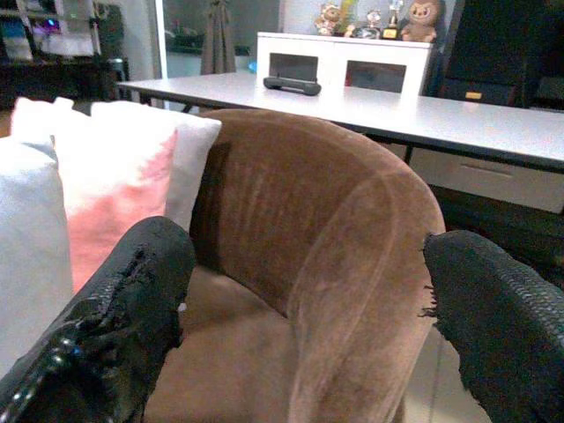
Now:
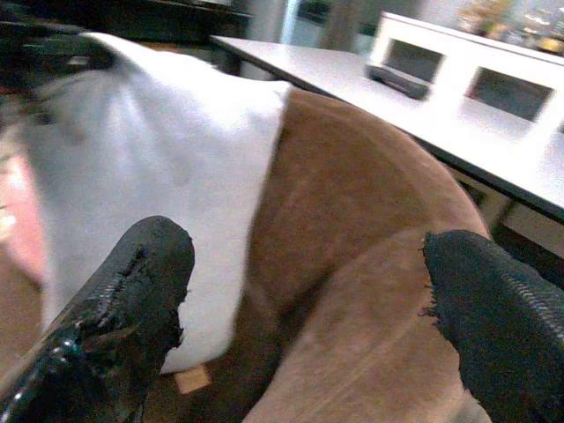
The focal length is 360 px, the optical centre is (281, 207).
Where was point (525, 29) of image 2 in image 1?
[370, 26]
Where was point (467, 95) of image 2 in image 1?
[346, 85]
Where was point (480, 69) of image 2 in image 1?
[350, 62]
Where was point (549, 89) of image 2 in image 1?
[403, 66]
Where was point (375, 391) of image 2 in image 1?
[393, 284]
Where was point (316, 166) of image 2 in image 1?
[267, 164]
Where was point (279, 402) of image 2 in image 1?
[330, 325]
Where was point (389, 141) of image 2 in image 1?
[318, 128]
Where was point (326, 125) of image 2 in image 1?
[261, 130]
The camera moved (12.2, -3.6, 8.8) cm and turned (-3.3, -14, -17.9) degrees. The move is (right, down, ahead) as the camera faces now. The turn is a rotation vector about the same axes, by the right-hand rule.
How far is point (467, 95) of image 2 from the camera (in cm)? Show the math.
Same point in image 1: (346, 85)
Lens distortion: small
Without the rotation = (346, 85) rotated by (3.3, 14, 17.9) degrees = (488, 93)
Disparity in x = 488 - 467 = 21 px
Pixels from centre = 488 - 281 = 207 px
Depth = (focal length * move right - pixels from centre * move ahead) / disparity = (360 * 12.2 - 207 * 8.8) / 21 = (4392 - 1821.6) / 21 = 2570.4 / 21 = 122.4 cm
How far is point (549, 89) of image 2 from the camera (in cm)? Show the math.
Same point in image 1: (403, 66)
Lens distortion: small
Without the rotation = (403, 66) rotated by (3.3, 14, 17.9) degrees = (566, 87)
Disparity in x = 566 - 549 = 17 px
Pixels from centre = 566 - 281 = 285 px
Depth = (focal length * move right - pixels from centre * move ahead) / disparity = (360 * 12.2 - 285 * 8.8) / 17 = (4392 - 2508) / 17 = 1884 / 17 = 110.8 cm
